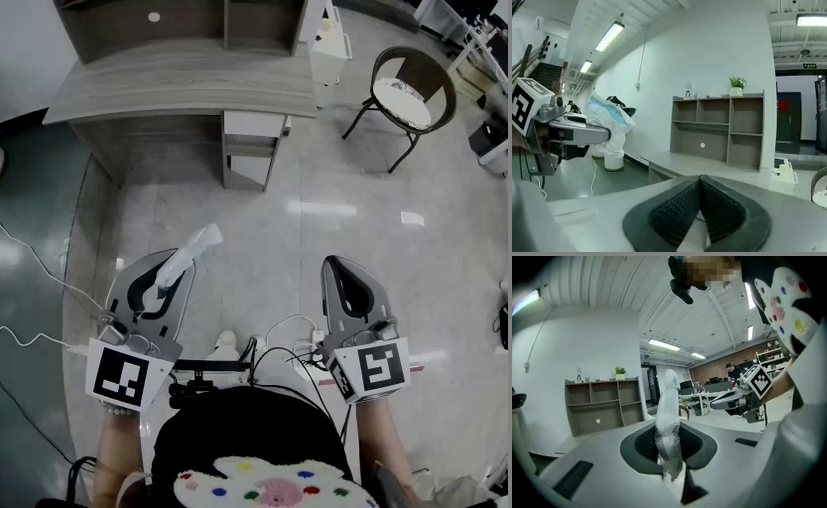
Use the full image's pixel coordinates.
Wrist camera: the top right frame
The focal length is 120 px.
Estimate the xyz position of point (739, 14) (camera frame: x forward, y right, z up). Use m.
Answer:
(0.827, 0.684, 1.201)

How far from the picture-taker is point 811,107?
206.1cm

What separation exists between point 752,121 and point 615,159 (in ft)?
5.878

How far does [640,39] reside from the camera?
2145mm

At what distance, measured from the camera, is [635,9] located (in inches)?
64.37

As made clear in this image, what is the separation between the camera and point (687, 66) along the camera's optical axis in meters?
1.288

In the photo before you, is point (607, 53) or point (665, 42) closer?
point (665, 42)

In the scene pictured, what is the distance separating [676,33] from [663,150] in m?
1.617

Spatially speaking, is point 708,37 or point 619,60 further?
point 619,60

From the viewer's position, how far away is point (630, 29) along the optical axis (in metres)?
2.169

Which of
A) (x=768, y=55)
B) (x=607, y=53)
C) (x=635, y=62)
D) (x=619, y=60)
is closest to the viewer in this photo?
(x=768, y=55)

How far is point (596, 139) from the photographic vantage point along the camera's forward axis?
200 mm

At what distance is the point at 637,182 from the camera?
1467 millimetres

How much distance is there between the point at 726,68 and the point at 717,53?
0.228m

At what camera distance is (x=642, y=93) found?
6.306 feet

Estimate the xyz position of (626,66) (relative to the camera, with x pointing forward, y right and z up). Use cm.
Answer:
(244.6, -97.3, 124.6)

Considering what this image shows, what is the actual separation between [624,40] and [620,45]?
0.739ft

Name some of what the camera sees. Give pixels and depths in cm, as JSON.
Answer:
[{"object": "potted plant", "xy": [737, 84], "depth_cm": 78.7}]
